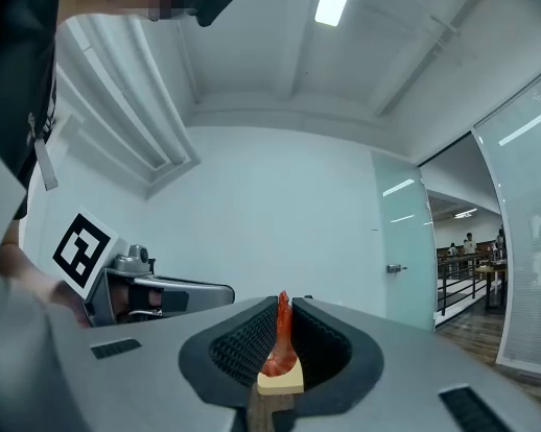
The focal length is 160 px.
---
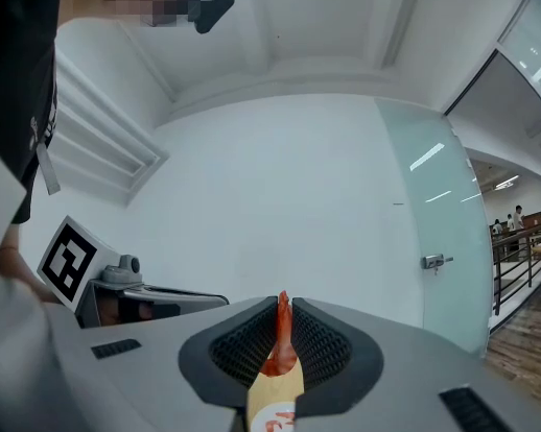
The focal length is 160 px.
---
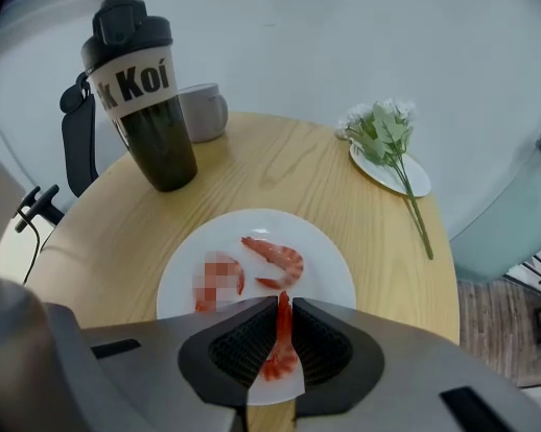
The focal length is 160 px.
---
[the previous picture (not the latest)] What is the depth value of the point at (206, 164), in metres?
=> 1.19
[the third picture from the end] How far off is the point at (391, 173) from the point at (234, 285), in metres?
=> 2.08
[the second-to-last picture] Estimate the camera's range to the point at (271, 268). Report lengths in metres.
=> 0.91
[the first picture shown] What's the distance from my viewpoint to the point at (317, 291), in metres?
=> 1.23
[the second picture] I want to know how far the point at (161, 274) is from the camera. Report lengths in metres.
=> 1.05
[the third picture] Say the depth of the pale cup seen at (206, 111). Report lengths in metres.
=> 0.24
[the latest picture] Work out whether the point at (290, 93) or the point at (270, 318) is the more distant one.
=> point at (290, 93)
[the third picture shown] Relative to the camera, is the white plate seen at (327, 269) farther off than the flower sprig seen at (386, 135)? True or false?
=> false
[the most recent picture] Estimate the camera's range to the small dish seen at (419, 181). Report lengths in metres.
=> 0.20
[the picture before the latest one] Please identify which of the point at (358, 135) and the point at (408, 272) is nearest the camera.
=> point at (408, 272)
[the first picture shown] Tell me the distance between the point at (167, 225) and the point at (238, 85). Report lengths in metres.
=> 2.00
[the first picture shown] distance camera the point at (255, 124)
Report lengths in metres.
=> 1.84
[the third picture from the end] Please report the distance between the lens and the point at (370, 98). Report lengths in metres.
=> 1.86
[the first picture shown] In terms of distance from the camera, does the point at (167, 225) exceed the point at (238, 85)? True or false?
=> false
